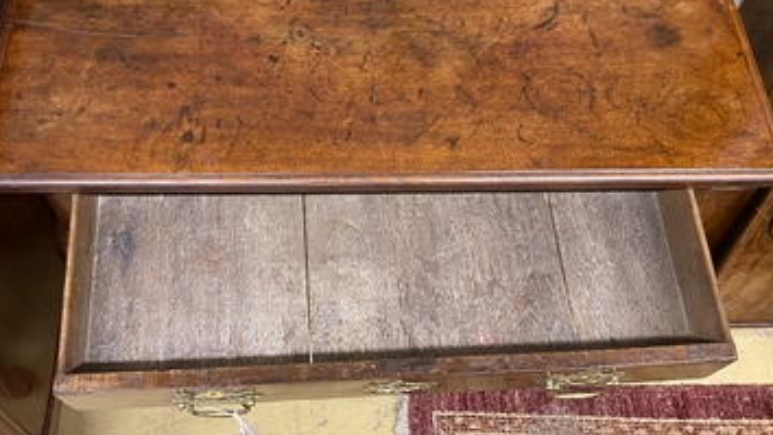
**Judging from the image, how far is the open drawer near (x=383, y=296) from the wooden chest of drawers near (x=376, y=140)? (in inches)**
9.6 in

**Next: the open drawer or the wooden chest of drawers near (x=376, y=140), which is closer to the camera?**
the wooden chest of drawers

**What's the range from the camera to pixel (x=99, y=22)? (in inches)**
47.2 in

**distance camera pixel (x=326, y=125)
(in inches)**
45.0 in

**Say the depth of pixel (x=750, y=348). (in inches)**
67.8 in

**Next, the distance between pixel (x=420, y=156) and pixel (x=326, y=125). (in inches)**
3.9 in

